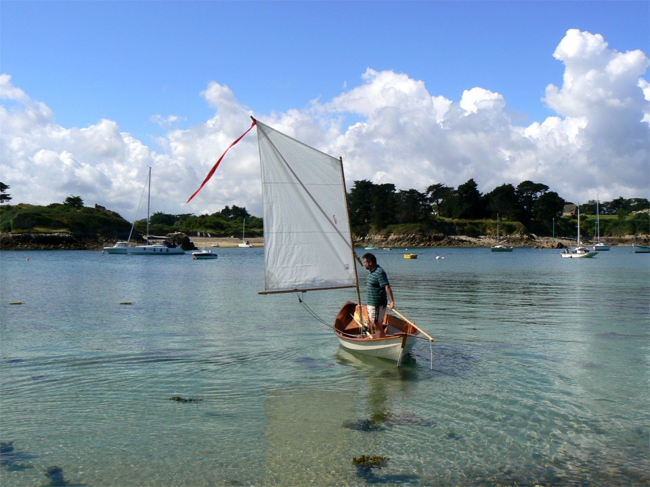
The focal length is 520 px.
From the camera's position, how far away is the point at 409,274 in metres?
58.8

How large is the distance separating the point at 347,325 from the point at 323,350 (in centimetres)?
135

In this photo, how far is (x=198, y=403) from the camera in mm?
12008

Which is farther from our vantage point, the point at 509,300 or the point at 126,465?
the point at 509,300

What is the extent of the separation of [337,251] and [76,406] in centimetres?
855

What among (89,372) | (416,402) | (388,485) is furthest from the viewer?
(89,372)

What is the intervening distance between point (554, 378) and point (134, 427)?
418 inches

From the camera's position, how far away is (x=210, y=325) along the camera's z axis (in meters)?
23.3

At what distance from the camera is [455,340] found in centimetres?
1947

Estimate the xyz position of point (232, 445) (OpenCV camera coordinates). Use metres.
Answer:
(-1.72, 3.75, 9.67)

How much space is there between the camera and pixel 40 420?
10.9m

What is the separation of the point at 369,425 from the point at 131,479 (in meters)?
4.57

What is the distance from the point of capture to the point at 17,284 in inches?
1674

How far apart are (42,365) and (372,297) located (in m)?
10.1

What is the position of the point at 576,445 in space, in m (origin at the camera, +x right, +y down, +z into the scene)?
(4.61, 3.71, 9.55)

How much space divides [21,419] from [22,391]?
87.3 inches

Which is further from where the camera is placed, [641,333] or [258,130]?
[641,333]

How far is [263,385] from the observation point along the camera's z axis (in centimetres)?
1348

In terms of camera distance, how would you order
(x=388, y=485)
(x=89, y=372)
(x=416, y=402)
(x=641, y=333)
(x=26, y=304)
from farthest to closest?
(x=26, y=304)
(x=641, y=333)
(x=89, y=372)
(x=416, y=402)
(x=388, y=485)

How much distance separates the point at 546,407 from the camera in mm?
11625

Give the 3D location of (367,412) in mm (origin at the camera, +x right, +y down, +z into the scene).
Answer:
(922, 3696, 11352)

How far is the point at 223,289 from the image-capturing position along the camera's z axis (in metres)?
41.3

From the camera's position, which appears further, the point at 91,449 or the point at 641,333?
the point at 641,333
